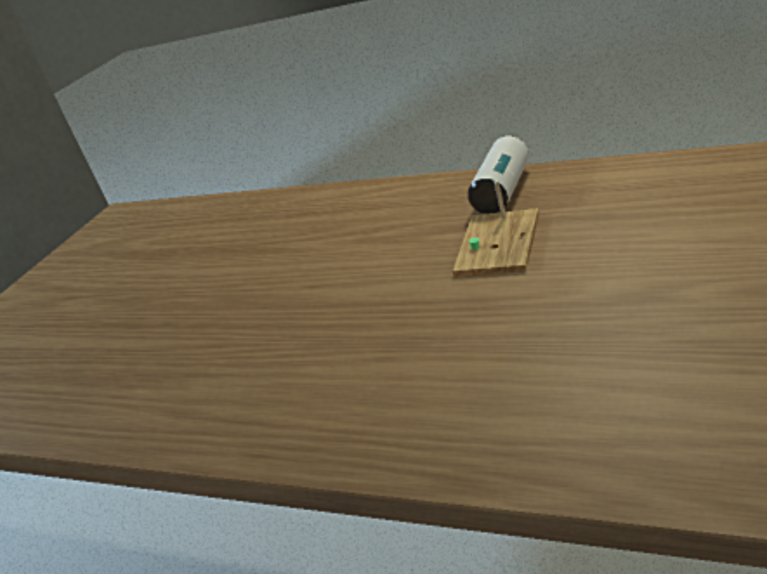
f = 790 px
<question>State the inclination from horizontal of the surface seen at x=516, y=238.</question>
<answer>1°</answer>
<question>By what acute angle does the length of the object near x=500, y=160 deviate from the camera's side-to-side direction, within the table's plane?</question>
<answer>69°</answer>
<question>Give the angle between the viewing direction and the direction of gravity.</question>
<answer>60°</answer>
